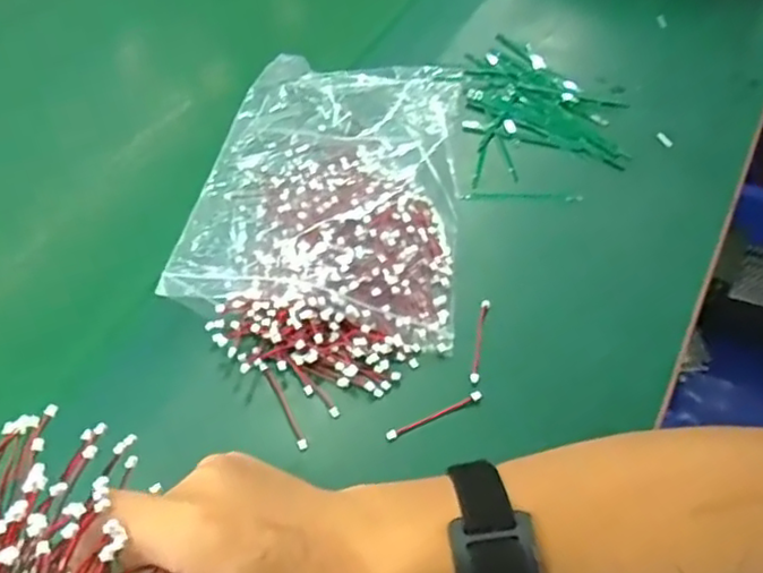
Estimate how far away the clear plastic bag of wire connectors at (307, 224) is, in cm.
47.1
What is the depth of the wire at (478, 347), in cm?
42.1
